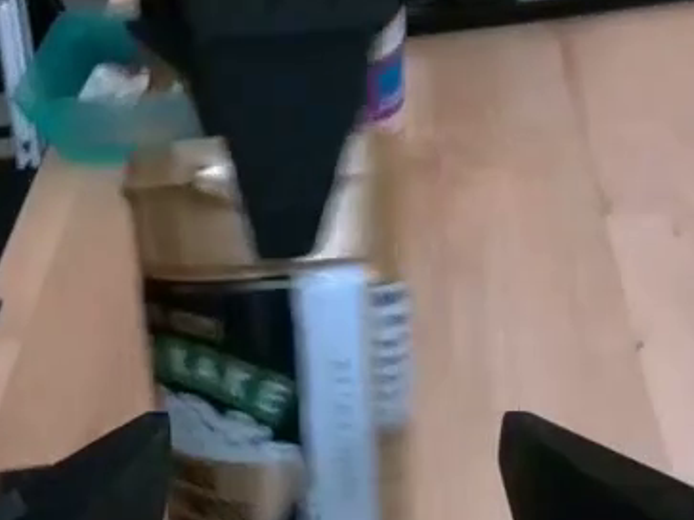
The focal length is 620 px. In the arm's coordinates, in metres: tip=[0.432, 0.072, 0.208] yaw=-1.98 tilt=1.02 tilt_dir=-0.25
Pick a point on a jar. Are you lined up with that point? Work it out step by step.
Jar: pixel (266, 442)
Where the gripper would land if it went straight down: (350, 462)
Error right in the picture ≈ -0.016 m
Error up in the picture ≈ 0.003 m
Picture right, in the arm's axes = (cos(yaw), sin(yaw)) = (cos(-1.98), sin(-1.98)) = (-0.398, -0.917)
Picture up, in the arm's axes = (-sin(yaw), cos(yaw)) = (0.917, -0.398)
Move = error right × picture right + error up × picture up = -0.016 × (-0.398, -0.917) + 0.003 × (0.917, -0.398) = (0.009, 0.013) m
Target = tip + move = (0.432, 0.072) + (0.009, 0.013) = (0.441, 0.085) m
Length of the move = √(0.009² + 0.013²) = 0.016 m
Lined up (within 0.02 m)? 0.016 < 0.02, so yes
